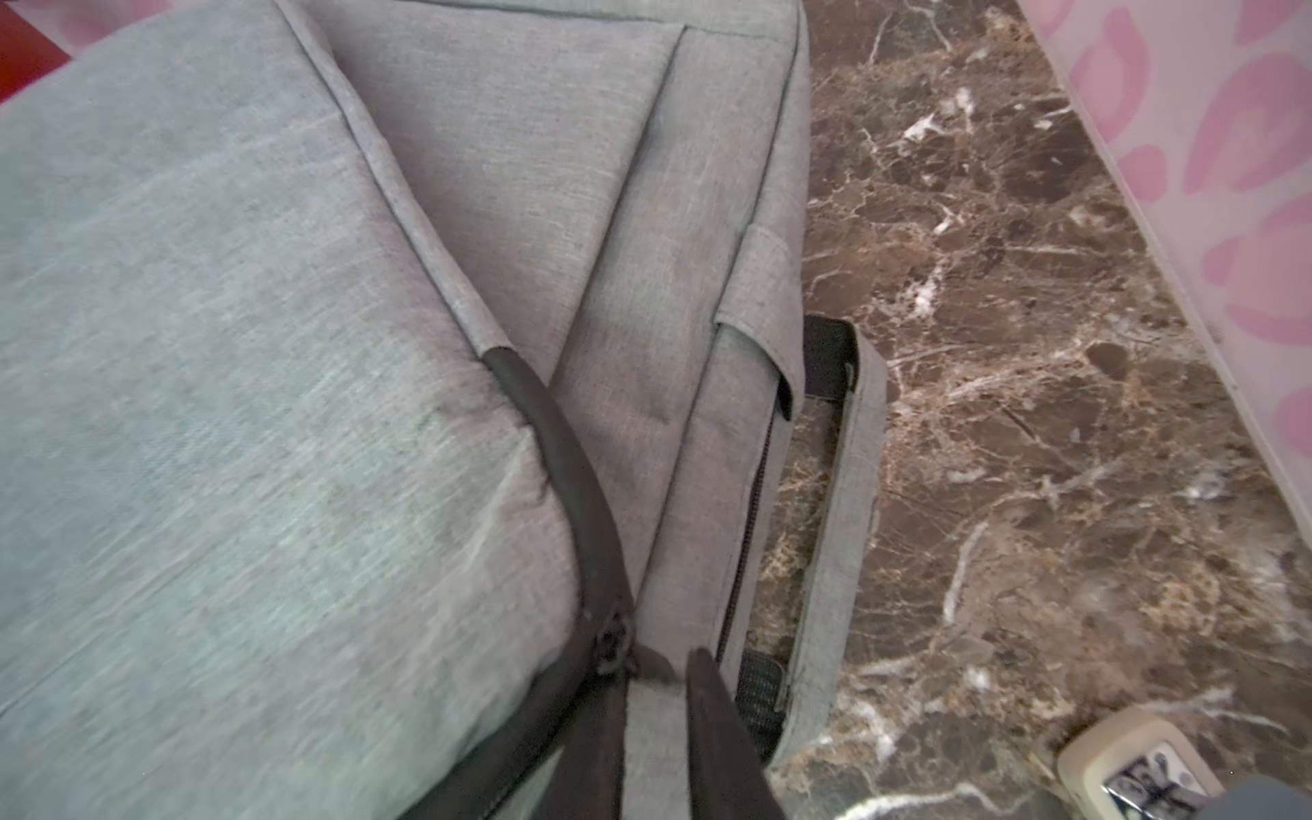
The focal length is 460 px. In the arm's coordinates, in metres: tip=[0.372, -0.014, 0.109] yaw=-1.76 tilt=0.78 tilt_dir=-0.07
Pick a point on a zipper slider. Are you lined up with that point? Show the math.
Zipper slider: pixel (611, 643)
Going straight down, the gripper lands at: (670, 644)
Gap right in the picture ≈ -0.006 m
Gap up in the picture ≈ 0.007 m
Picture right, in the arm's axes = (cos(yaw), sin(yaw)) = (cos(-1.76), sin(-1.76)) = (-0.188, -0.982)
Picture up, in the arm's axes = (-sin(yaw), cos(yaw)) = (0.982, -0.188)
Move = gap right × picture right + gap up × picture up = -0.006 × (-0.188, -0.982) + 0.007 × (0.982, -0.188) = (0.008, 0.005) m
New position = tip + move = (0.372, -0.014) + (0.008, 0.005) = (0.380, -0.009) m
Length of the move = √(0.008² + 0.005²) = 0.009 m
Lined up (within 0.02 m)? 0.009 < 0.02, so yes
